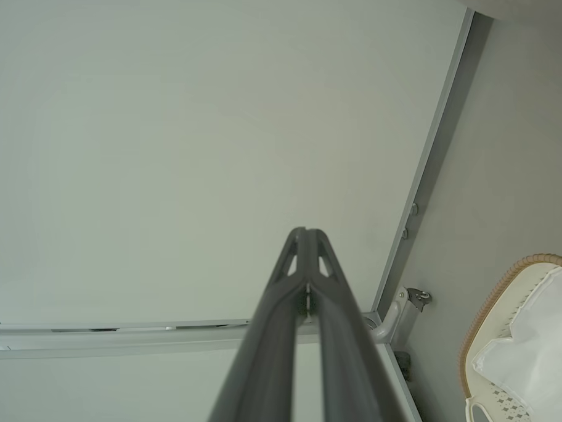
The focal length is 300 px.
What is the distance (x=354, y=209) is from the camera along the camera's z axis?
0.795 m

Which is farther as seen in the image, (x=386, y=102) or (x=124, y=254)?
(x=124, y=254)

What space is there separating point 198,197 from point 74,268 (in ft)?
1.347

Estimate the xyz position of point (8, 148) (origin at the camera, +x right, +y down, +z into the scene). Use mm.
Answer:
(-574, -131, 646)

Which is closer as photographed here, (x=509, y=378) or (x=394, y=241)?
(x=509, y=378)

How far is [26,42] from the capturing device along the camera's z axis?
1.814 feet

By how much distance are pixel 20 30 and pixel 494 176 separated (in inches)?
37.14

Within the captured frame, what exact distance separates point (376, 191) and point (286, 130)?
0.285 meters

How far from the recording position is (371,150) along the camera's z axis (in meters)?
0.709

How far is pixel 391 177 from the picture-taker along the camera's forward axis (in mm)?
749

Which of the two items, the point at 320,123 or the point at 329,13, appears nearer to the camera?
the point at 329,13

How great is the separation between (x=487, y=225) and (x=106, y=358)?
99.8cm

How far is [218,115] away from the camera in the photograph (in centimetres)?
64.9

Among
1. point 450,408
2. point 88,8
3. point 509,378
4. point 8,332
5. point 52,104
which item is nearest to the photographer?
point 509,378

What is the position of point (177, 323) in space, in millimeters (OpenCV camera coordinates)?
(-327, 357, 970)

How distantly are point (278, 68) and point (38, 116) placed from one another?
1.617 feet

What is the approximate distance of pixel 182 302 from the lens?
922 millimetres

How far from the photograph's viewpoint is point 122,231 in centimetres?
77.5

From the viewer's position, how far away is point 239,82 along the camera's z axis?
61.9cm

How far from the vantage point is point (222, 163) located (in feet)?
2.314

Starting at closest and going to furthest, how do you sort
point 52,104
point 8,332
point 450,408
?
point 52,104, point 450,408, point 8,332

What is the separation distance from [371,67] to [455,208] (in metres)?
0.390

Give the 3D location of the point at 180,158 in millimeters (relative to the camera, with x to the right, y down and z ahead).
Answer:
(-224, -118, 691)
